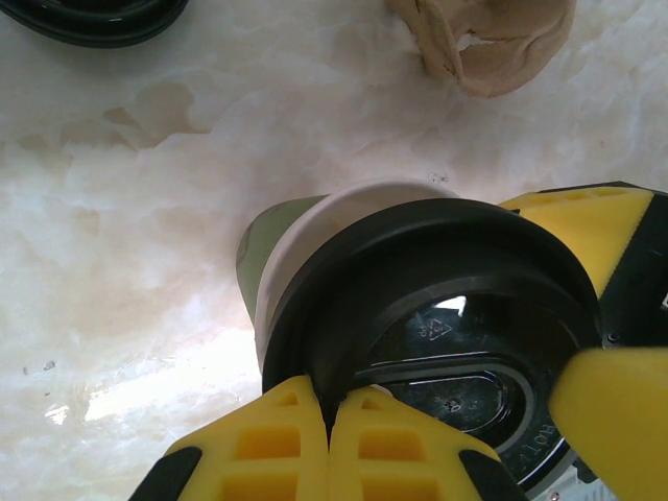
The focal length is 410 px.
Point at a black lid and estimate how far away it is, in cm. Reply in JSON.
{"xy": [367, 313], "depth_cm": 8.1}
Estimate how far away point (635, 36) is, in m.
0.299
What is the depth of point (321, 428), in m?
0.070
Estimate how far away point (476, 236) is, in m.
0.095
